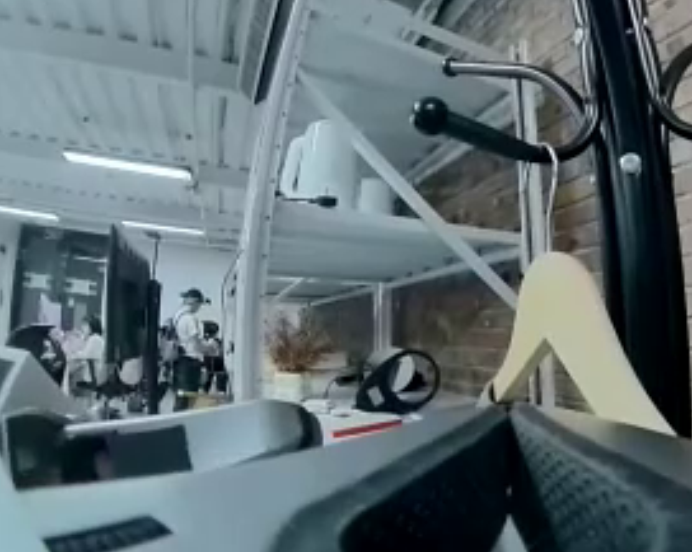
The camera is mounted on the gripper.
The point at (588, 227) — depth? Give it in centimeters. It's 73.9 cm away.
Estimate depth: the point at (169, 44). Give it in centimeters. About 243.7 cm.
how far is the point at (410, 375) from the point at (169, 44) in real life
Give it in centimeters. roughly 260.9 cm
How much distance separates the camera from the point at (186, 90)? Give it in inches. It's 114.1 in away.
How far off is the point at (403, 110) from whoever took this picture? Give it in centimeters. That's 111.2 cm.
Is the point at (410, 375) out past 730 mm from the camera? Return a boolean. True
